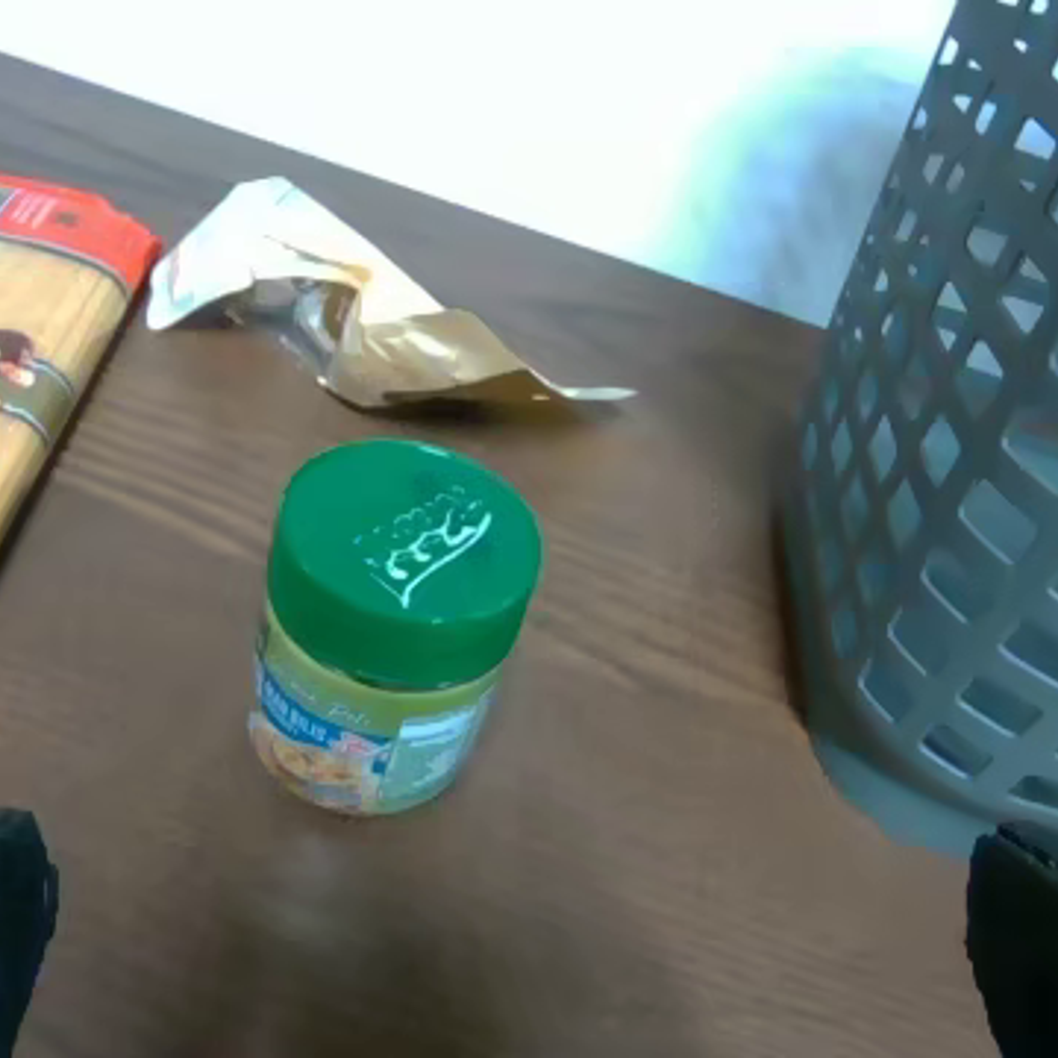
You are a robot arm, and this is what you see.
The real width of the green-lid jar is roughly 6 centimetres.
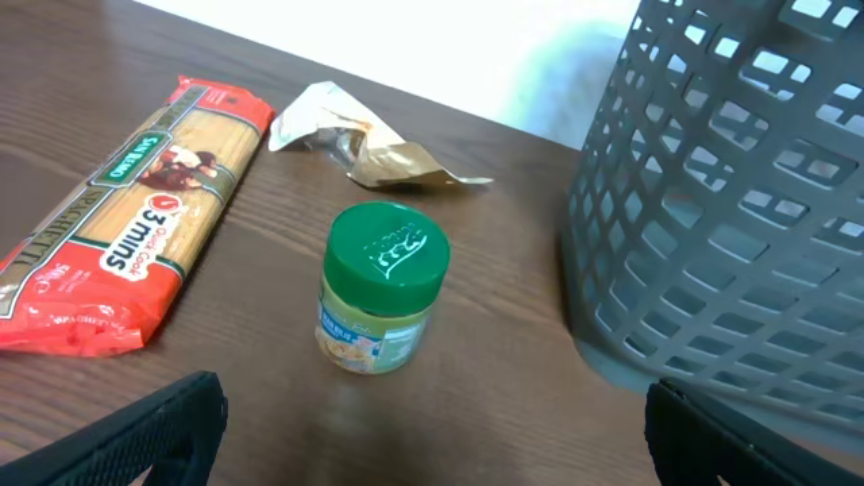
The real width of the small jar is roughly 6 centimetres.
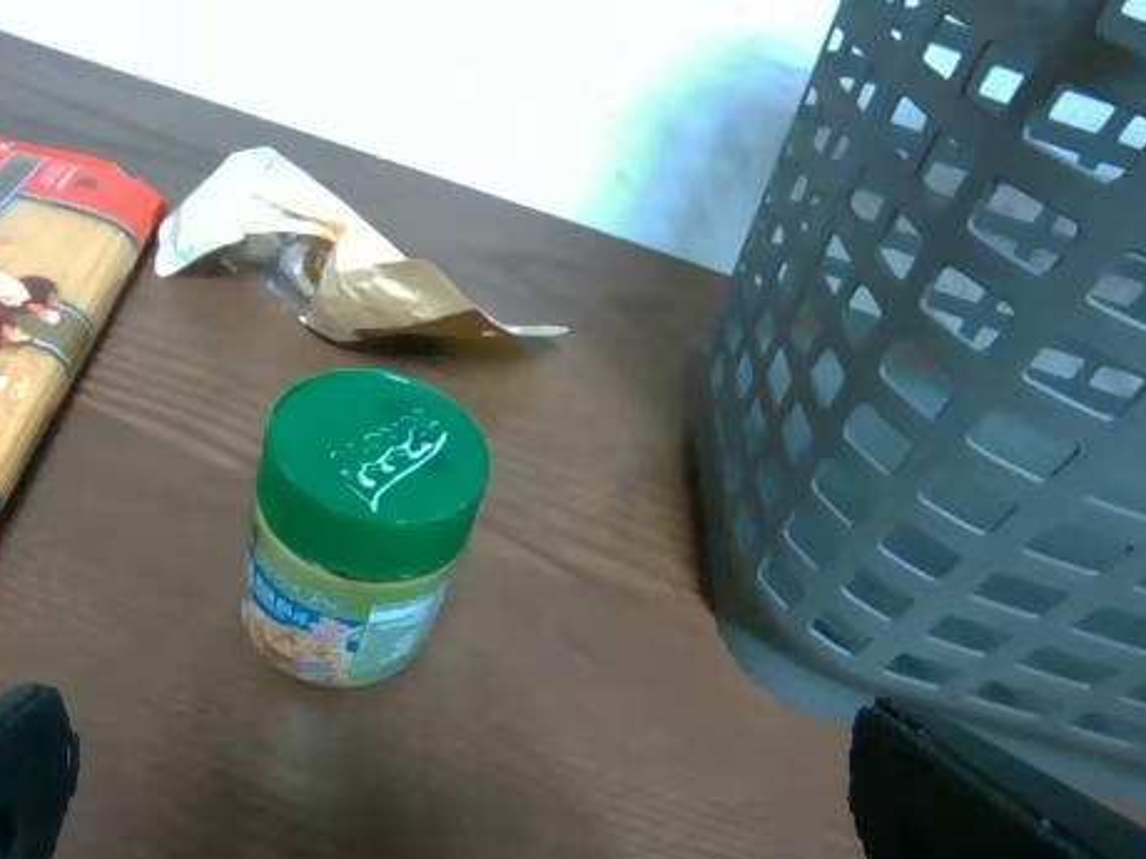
The real width of the green-lidded jar is roughly 6 centimetres.
